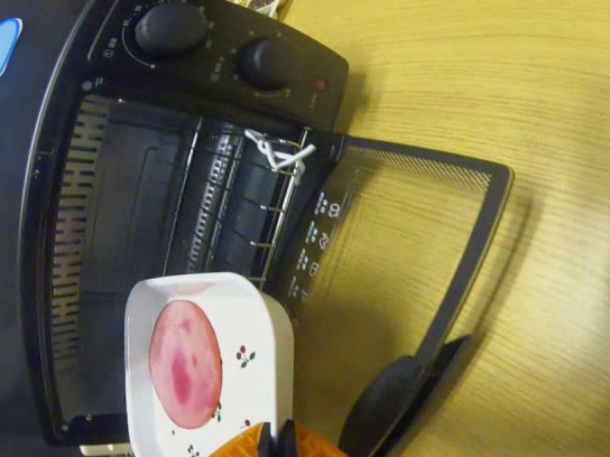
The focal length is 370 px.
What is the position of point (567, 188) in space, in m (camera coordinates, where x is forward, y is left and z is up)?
(0.140, -0.123, 0.028)

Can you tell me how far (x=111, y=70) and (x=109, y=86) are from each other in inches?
0.46

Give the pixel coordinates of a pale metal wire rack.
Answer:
[242,206]

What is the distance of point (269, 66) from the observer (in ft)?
0.621

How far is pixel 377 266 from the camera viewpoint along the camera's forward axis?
0.705 feet

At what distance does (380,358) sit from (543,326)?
10.0cm

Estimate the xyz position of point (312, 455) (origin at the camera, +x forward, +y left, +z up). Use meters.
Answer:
(0.103, -0.004, -0.088)

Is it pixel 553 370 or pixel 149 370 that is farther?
pixel 149 370

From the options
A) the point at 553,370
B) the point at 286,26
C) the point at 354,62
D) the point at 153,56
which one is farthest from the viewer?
the point at 354,62

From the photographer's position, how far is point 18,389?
53.4 centimetres

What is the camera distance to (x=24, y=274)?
15.9cm

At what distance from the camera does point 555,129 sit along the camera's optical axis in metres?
0.146

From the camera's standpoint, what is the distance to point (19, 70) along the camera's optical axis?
436 mm

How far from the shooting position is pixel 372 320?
0.211 m

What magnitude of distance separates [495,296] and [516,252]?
2.7 centimetres

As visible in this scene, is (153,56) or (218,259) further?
(218,259)

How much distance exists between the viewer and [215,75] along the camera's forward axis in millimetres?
184

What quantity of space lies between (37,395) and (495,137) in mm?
334
